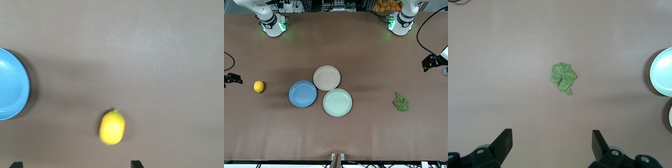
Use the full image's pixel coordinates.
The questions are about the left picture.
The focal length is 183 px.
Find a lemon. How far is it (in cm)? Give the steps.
Position in the image: (112, 127)
Opposite edges: (108, 145), (116, 109)
Apparent size = sqrt((116 - 108)^2 + (145 - 109)^2) = 37 px
Real size ≈ 9.0 cm
Distance from the camera = focal length * real size / apparent size = 183 * 9.0 / 37 = 44.5 cm
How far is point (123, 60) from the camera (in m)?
0.455
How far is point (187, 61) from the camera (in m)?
0.439
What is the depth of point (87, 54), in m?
0.462
